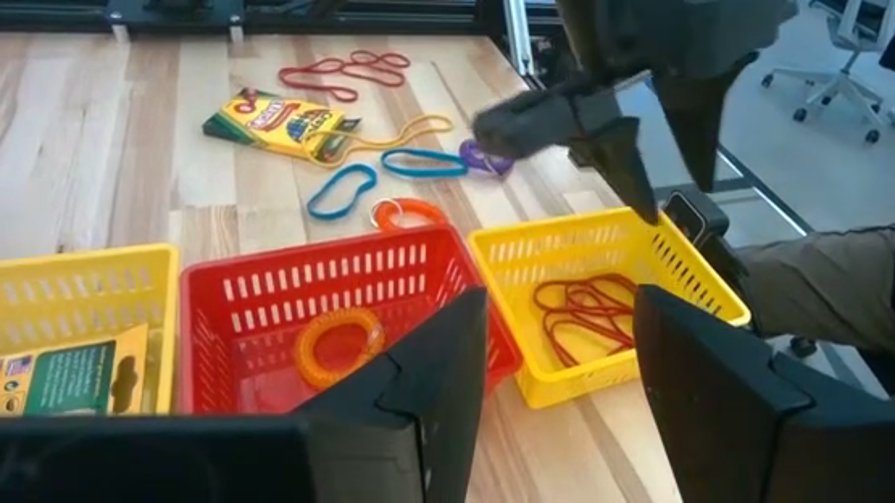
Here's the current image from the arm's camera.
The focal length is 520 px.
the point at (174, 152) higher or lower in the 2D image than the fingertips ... higher
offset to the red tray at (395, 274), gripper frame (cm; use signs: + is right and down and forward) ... (-9, 9, 21)
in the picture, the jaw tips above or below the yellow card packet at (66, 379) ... above
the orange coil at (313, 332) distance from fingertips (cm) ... 25
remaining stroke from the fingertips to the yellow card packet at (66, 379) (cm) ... 12
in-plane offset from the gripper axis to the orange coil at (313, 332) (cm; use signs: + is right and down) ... (-13, 12)
